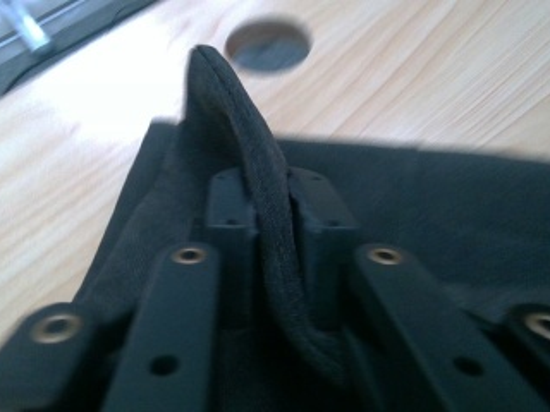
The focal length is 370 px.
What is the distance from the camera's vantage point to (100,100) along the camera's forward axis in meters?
0.20

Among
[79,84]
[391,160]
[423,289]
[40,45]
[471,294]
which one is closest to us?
[423,289]

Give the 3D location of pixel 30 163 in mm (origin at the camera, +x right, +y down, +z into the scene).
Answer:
(-126, -22, 181)

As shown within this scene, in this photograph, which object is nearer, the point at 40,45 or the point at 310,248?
the point at 310,248

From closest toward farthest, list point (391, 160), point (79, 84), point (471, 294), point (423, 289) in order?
point (423, 289), point (471, 294), point (391, 160), point (79, 84)

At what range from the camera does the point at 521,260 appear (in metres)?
0.13

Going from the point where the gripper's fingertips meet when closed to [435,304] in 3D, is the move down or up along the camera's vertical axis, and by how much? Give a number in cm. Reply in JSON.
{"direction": "down", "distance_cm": 2.1}

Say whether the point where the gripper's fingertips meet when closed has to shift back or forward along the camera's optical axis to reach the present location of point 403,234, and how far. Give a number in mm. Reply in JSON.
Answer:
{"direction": "forward", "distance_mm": 36}

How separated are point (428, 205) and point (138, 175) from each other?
12.3cm

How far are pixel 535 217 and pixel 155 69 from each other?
0.634 ft

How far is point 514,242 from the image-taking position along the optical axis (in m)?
0.14

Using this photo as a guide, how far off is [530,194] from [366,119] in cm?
7.4

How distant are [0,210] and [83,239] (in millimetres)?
49

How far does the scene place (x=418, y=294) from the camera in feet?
0.22

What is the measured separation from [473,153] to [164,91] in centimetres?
15.3

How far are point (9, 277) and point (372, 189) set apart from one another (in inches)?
6.25

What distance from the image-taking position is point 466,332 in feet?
0.19

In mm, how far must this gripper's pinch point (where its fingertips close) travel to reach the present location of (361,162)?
71

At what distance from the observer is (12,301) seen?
0.15 meters

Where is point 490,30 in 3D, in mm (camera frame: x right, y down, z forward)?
(115, -94, 209)

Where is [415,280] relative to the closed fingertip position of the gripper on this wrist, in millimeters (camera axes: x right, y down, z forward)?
(30, 18, -37)

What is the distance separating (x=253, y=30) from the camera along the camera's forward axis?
0.22 meters

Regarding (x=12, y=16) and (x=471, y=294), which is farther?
(x=12, y=16)

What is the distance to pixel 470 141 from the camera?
17.4cm

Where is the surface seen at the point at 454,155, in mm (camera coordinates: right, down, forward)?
(74, -21, 161)

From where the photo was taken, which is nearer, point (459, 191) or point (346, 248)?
point (346, 248)

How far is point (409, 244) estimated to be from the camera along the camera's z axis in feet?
0.46
